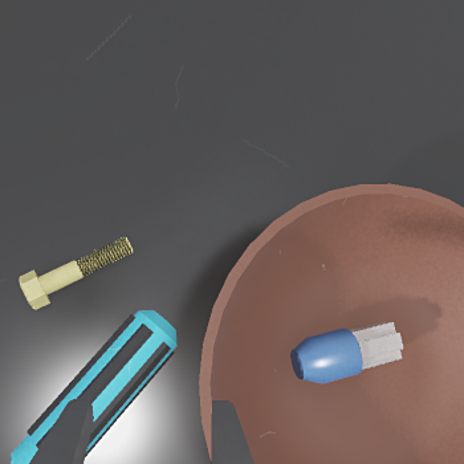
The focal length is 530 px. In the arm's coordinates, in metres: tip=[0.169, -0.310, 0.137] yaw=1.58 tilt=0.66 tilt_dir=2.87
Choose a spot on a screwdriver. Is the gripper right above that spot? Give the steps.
Screwdriver: at (108, 381)
Spot straight below the gripper: (133, 379)
Gap right in the picture ≈ -0.007 m
Gap up in the picture ≈ 0.000 m
Picture right, in the arm's axes = (cos(yaw), sin(yaw)) = (cos(1.58), sin(1.58)) = (-0.009, 1.000)
Picture up, in the arm's axes = (-sin(yaw), cos(yaw)) = (-1.000, -0.009)
Move = gap right · picture right + gap up · picture up = -0.007 · (-0.009, 1.000) + 0.000 · (-1.000, -0.009) = (0.000, -0.007) m
Goal = tip + move = (0.169, -0.310) + (0.000, -0.007) = (0.169, -0.317) m
Distance to move = √(0.000² + (-0.007)²) = 0.007 m
Lined up (within 0.02 m)? 0.007 < 0.02, so yes
